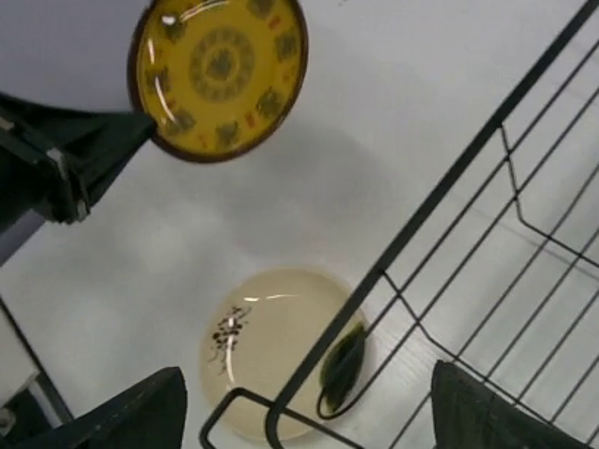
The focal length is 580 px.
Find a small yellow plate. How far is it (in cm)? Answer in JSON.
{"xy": [216, 65], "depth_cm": 43.1}
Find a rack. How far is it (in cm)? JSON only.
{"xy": [520, 278], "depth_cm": 45.4}
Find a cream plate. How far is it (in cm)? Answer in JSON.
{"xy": [264, 326], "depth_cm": 51.3}
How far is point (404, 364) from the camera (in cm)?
46.0
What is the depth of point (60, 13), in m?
0.566
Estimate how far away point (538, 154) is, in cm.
48.5
